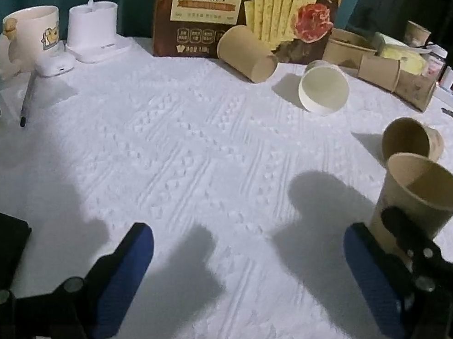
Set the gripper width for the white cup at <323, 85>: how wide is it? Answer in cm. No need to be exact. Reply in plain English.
Width-wise, the white cup at <323, 85> comes in at 7cm.

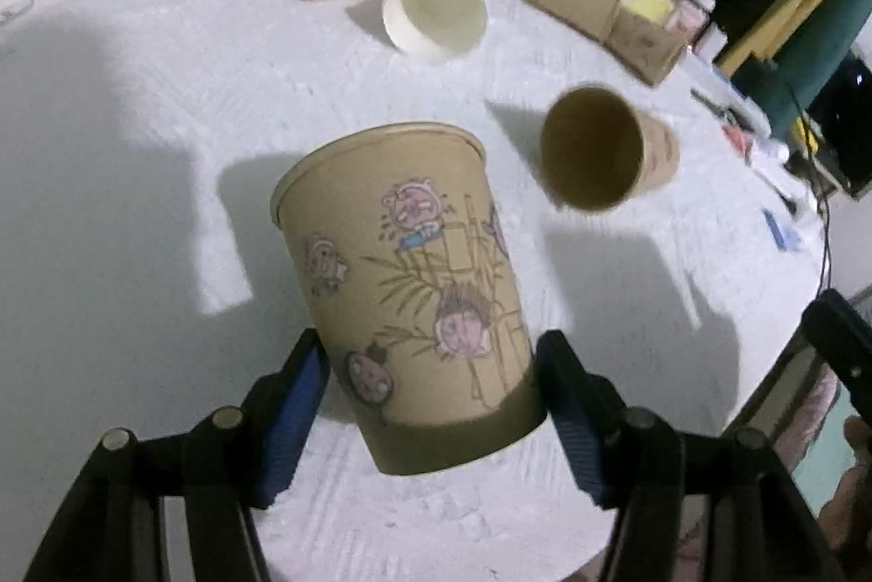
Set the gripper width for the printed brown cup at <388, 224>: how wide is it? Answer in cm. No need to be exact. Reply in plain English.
Width-wise, the printed brown cup at <388, 224> comes in at 5cm.

